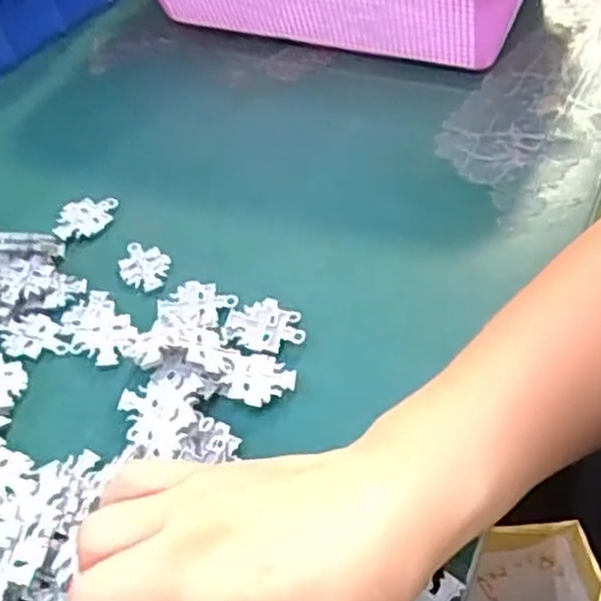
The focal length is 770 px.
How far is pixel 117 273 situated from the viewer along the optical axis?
1.381ft

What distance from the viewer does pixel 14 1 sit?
54.5cm

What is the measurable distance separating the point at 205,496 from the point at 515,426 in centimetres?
10.7

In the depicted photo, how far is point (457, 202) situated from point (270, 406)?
0.557 feet

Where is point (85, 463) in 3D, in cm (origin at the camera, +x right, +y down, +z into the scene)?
(-9.0, 7.0, 33.9)

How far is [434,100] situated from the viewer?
1.647 ft

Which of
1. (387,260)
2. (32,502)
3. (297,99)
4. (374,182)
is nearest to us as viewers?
(32,502)

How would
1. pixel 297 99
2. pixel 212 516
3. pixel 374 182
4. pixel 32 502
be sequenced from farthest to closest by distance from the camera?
pixel 297 99 > pixel 374 182 > pixel 32 502 > pixel 212 516

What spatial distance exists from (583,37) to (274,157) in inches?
9.61

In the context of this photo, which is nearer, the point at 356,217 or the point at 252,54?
the point at 356,217

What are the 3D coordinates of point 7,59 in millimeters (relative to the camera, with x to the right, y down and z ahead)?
(-193, -160, 560)

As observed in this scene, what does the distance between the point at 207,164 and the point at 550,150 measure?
0.20m

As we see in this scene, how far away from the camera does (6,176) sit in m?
0.48

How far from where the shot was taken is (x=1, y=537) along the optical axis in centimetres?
29.3

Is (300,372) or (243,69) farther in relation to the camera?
(243,69)

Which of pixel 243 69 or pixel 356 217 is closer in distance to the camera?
pixel 356 217

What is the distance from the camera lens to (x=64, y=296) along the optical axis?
0.41m

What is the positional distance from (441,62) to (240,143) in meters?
0.15

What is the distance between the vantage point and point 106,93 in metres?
0.54

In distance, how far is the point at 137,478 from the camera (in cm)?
26.9

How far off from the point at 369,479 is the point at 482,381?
6.0cm

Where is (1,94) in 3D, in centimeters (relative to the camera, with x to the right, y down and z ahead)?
(-19.2, -13.3, 54.5)

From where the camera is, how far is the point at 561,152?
0.45 m
